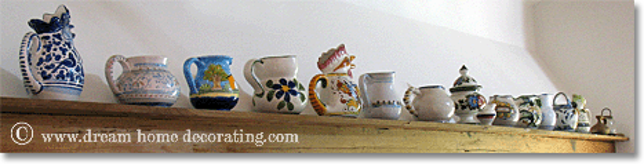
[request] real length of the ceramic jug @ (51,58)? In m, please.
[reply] I'd say 0.206 m.
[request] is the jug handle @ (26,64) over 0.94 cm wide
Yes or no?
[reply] Yes.
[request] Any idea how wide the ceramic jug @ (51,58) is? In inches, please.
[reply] It measures about 5.7 in.
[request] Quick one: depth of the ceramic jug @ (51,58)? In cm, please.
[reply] Roughly 197.9 cm from the viewpoint.
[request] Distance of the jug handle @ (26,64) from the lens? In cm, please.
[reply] 195.3 cm, roughly.
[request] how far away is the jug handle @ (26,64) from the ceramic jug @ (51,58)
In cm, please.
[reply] That's roughly 5.9 cm.
